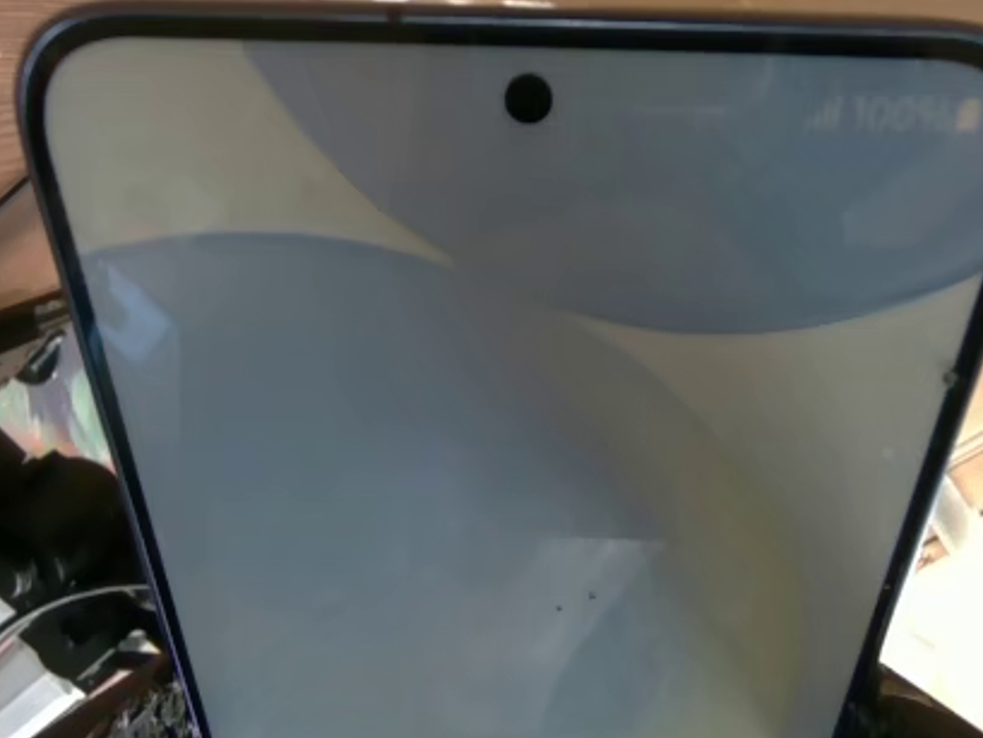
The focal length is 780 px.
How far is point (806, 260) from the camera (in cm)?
6.0
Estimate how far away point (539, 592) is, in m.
0.075
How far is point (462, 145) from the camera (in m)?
0.057
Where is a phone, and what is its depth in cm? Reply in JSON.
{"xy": [534, 277], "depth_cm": 6.1}
